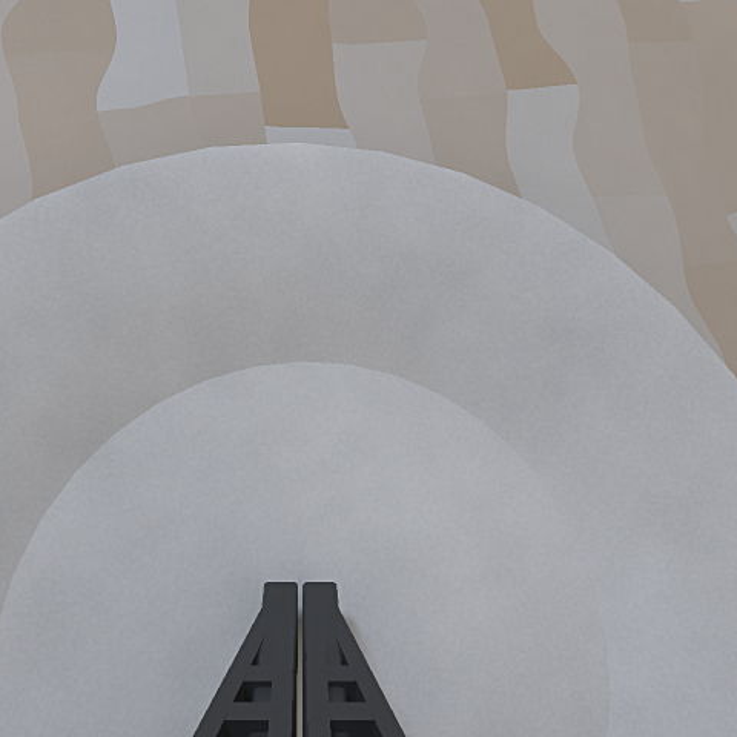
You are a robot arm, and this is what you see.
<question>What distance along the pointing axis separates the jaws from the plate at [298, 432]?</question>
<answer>Approximately 1.9 cm.</answer>
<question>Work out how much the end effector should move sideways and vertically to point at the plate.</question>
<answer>That's 0.0 cm to the left and 2.8 cm up.</answer>
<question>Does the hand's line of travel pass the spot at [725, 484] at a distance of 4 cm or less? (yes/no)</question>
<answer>No.</answer>
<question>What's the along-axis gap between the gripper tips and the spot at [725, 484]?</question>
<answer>Approx. 1.5 cm.</answer>
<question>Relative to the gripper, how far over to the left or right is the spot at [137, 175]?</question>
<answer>Maybe 3.2 cm to the left.</answer>
